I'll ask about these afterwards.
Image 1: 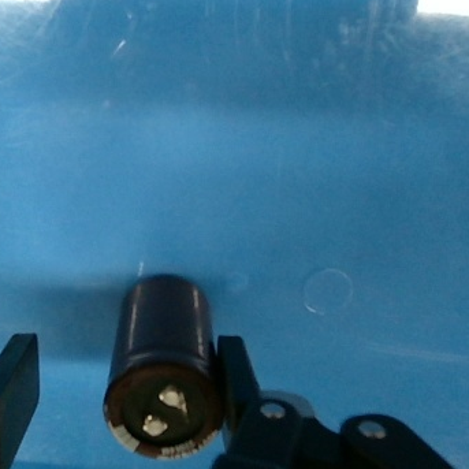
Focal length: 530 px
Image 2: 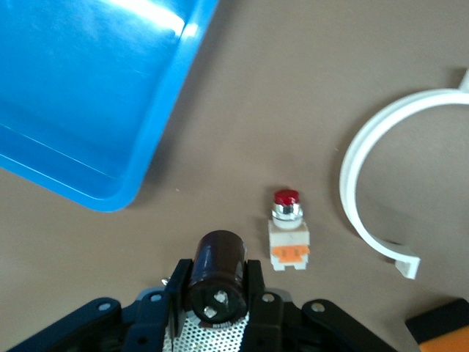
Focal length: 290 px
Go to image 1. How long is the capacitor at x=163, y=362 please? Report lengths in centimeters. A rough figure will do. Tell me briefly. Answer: Based on the photo, the length of the capacitor at x=163, y=362 is estimated at 5cm.
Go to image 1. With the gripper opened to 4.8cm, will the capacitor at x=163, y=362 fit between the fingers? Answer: yes
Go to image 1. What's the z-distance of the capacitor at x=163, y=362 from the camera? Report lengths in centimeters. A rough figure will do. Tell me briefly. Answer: The capacitor at x=163, y=362 sits 13cm from the camera.
